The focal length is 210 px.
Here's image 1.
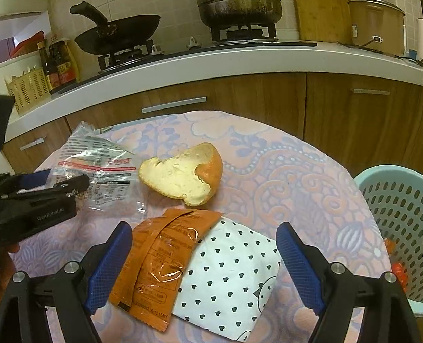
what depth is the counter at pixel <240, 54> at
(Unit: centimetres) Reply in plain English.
Looking through the camera, the counter at pixel <240, 54> is about 35.5 centimeters away.
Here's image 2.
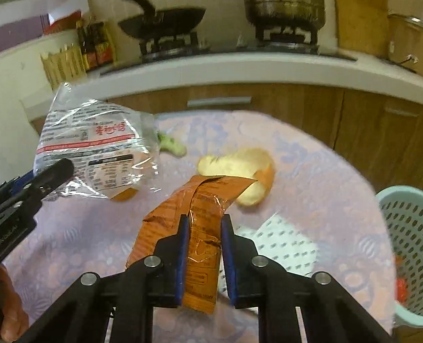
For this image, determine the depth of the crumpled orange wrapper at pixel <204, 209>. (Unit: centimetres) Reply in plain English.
The camera is separated from the crumpled orange wrapper at pixel <204, 209> by 13.4 centimeters.
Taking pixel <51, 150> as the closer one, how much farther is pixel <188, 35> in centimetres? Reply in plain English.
Compared with pixel <51, 150>, pixel <188, 35> is farther from the lens by 47.1 centimeters.
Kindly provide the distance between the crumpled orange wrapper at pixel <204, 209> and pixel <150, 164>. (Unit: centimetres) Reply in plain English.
Measured point to point, the crumpled orange wrapper at pixel <204, 209> and pixel <150, 164> are 6.1 centimeters apart.
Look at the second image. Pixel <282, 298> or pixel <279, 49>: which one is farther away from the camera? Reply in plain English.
Of pixel <282, 298> and pixel <279, 49>, the one sitting further away is pixel <279, 49>.
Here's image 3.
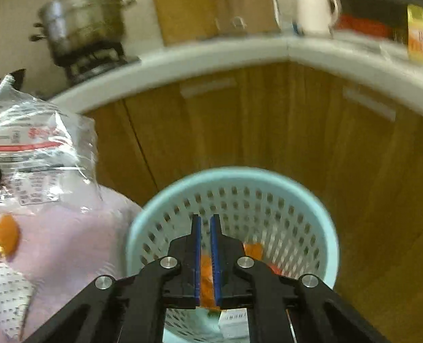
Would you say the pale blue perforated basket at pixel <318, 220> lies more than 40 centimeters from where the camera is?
No.
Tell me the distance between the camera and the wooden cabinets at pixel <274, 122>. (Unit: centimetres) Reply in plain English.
The camera's distance to the wooden cabinets at pixel <274, 122> comes out to 60.8 centimeters.
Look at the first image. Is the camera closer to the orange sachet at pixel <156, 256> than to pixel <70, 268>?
No.
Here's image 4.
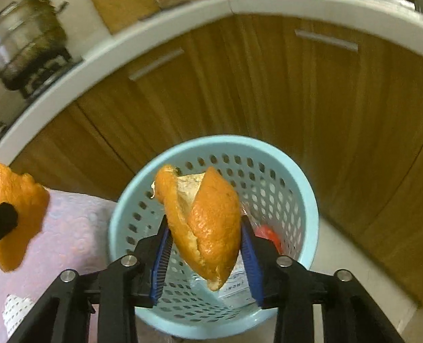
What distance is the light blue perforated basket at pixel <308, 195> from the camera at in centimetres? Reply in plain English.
The depth of the light blue perforated basket at pixel <308, 195> is 20.7 centimeters.
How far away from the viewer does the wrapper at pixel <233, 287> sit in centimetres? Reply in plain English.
Along the camera's viewing axis, the wrapper at pixel <233, 287> is 27.4 centimeters out.
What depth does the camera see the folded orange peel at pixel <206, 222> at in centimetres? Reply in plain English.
The range from the camera to the folded orange peel at pixel <206, 222> is 8.8 centimeters.
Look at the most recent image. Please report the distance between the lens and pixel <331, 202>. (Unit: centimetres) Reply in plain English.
From where the picture was taken, pixel <331, 202> is about 63.5 centimeters away.
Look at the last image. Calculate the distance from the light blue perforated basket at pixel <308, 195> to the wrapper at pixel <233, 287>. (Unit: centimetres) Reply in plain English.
As the crow flies, the light blue perforated basket at pixel <308, 195> to the wrapper at pixel <233, 287> is 17.5 centimeters.
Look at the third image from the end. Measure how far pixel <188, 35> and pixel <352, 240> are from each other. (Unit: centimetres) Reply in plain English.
The segment joining pixel <188, 35> and pixel <352, 240> has a length of 74.1 centimeters.
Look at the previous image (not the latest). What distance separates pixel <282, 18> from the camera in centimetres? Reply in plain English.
The camera's distance to pixel <282, 18> comes out to 75.8 centimeters.
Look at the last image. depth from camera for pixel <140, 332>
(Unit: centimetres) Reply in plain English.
By my estimate, pixel <140, 332> is 15.9 centimeters from the camera.
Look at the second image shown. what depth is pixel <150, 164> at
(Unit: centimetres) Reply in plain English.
Relative to the camera, pixel <150, 164> sits at a depth of 16.3 centimeters.
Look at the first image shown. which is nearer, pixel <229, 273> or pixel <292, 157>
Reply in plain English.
From the camera's viewpoint, the closer of pixel <229, 273> and pixel <292, 157> is pixel <229, 273>.
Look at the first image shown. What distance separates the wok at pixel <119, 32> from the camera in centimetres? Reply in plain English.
The camera sees the wok at pixel <119, 32> at a depth of 46.1 centimeters.
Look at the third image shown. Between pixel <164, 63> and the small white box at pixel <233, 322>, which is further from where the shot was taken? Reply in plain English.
Of the small white box at pixel <233, 322> and pixel <164, 63>, the one farther from the camera is pixel <164, 63>.
